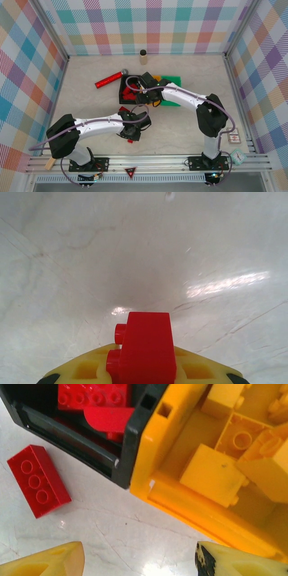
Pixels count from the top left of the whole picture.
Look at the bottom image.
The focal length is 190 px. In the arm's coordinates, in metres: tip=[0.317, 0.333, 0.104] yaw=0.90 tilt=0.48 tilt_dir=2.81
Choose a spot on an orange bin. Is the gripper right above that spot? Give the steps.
Orange bin: pixel (170, 416)
Where the gripper would land: (154, 516)
Gap right in the image: about 0.015 m
Gap up in the image: about 0.066 m
Image right, in the arm's axes = (cos(yaw), sin(yaw)) = (cos(0.90), sin(0.90)) = (0.622, 0.783)
Image up, in the arm's axes = (-sin(yaw), cos(yaw)) = (-0.783, 0.622)
Move = gap right * image right + gap up * image up = 0.015 * (0.622, 0.783) + 0.066 * (-0.783, 0.622) = (-0.042, 0.053) m
Target = tip + move = (0.317, 0.333) + (-0.042, 0.053) = (0.275, 0.386) m
Distance to move = sqrt((-0.042)^2 + 0.053^2) = 0.068 m
Lined up (within 0.02 m)? 0.068 >= 0.02, so no
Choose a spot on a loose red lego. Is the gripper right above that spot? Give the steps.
Loose red lego: pixel (39, 480)
Where the gripper would land: (154, 516)
Gap right in the image: about -0.109 m
Gap up in the image: about 0.035 m
Image right, in the arm's axes = (cos(yaw), sin(yaw)) = (cos(0.90), sin(0.90)) = (0.622, 0.783)
Image up, in the arm's axes = (-sin(yaw), cos(yaw)) = (-0.783, 0.622)
Move = gap right * image right + gap up * image up = -0.109 * (0.622, 0.783) + 0.035 * (-0.783, 0.622) = (-0.095, -0.064) m
Target = tip + move = (0.317, 0.333) + (-0.095, -0.064) = (0.222, 0.269) m
Distance to move = sqrt((-0.095)^2 + (-0.064)^2) = 0.115 m
Lined up (within 0.02 m)? 0.115 >= 0.02, so no
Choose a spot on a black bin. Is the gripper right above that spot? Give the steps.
Black bin: pixel (128, 440)
Where the gripper would land: (154, 516)
Gap right in the image: about -0.008 m
Gap up in the image: about 0.056 m
Image right, in the arm's axes = (cos(yaw), sin(yaw)) = (cos(0.90), sin(0.90)) = (0.622, 0.783)
Image up, in the arm's axes = (-sin(yaw), cos(yaw)) = (-0.783, 0.622)
Move = gap right * image right + gap up * image up = -0.008 * (0.622, 0.783) + 0.056 * (-0.783, 0.622) = (-0.049, 0.029) m
Target = tip + move = (0.317, 0.333) + (-0.049, 0.029) = (0.268, 0.362) m
Distance to move = sqrt((-0.049)^2 + 0.029^2) = 0.057 m
Lined up (within 0.02 m)? 0.057 >= 0.02, so no
